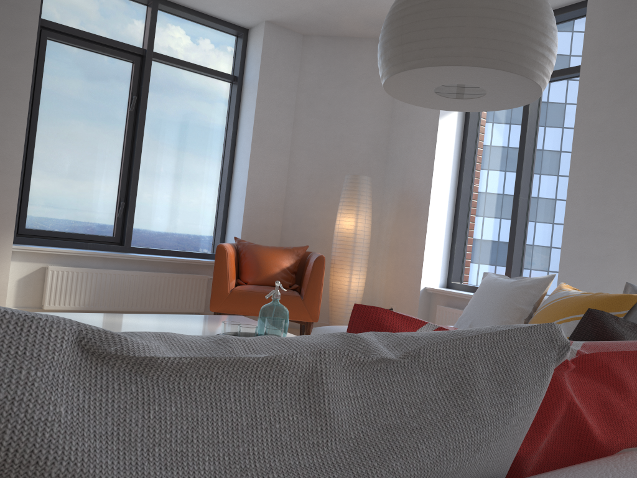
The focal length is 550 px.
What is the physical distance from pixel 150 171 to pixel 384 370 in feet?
17.2

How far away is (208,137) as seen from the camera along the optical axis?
5645mm

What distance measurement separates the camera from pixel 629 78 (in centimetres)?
363

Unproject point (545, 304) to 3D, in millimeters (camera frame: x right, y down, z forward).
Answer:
(1135, 325, 2762)

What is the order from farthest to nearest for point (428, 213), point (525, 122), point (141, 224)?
point (141, 224)
point (428, 213)
point (525, 122)

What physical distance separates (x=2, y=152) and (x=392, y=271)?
11.3ft

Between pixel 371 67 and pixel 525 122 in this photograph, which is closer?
pixel 525 122

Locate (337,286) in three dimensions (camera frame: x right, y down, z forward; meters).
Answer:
(0.17, 0.43, 5.04)

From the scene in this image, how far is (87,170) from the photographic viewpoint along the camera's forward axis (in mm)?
4990

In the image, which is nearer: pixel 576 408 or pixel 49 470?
pixel 49 470

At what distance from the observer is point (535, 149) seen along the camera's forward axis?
468 cm

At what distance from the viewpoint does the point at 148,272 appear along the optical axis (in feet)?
16.2

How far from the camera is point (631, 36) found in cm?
365

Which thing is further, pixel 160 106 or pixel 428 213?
pixel 160 106

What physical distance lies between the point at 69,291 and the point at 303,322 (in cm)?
196

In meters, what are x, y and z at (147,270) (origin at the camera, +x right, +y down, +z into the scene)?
(-1.56, 0.29, 5.04)

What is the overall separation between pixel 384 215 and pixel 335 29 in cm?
190

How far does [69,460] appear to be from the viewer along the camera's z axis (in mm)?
249

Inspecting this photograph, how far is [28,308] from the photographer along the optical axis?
4.49 metres

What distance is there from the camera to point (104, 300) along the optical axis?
4732mm

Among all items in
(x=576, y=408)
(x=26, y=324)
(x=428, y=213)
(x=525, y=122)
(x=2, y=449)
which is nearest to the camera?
(x=2, y=449)

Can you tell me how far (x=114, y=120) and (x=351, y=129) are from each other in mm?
2269

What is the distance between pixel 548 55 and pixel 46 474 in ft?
6.00
